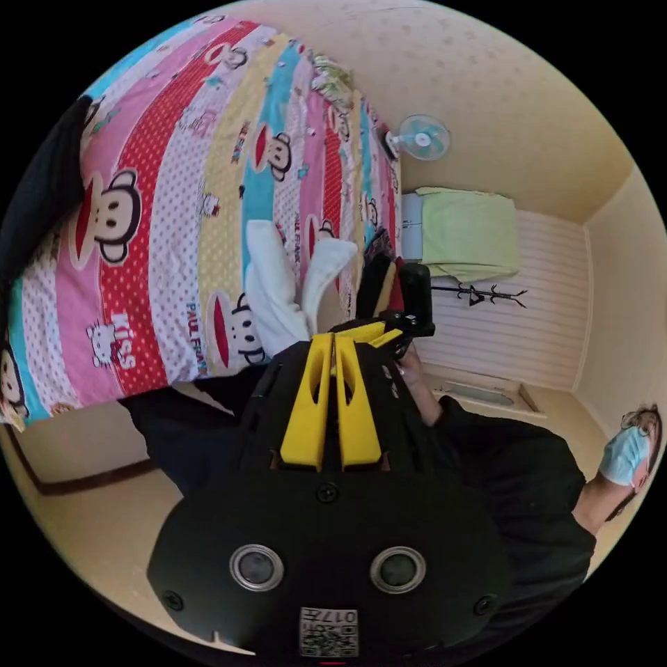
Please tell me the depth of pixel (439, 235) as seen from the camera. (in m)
1.672 m
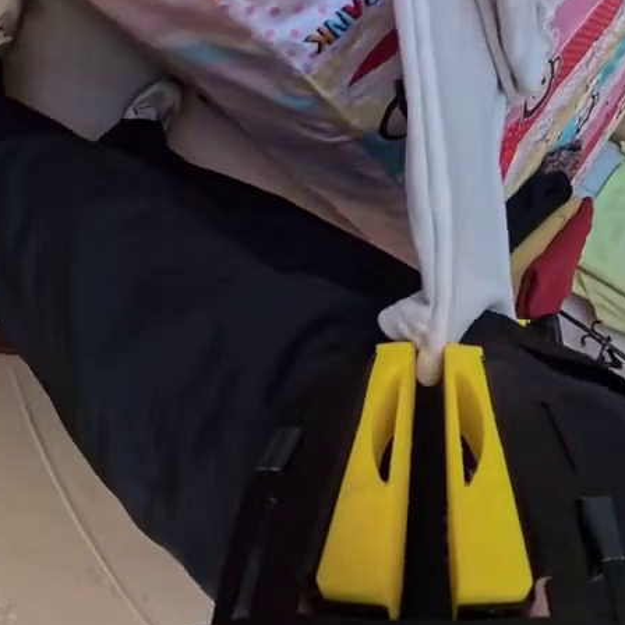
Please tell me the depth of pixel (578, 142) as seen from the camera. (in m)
0.895 m
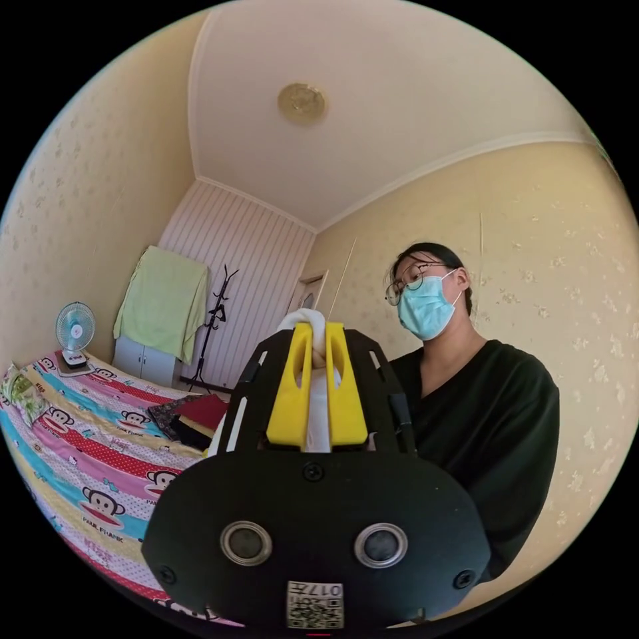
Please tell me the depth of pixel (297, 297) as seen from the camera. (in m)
2.619 m
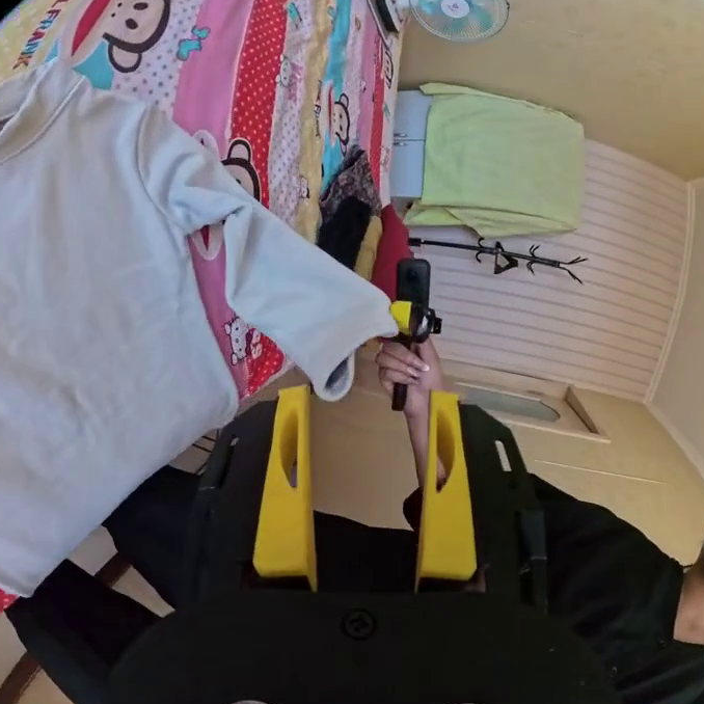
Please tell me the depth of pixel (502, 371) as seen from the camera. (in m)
2.140 m
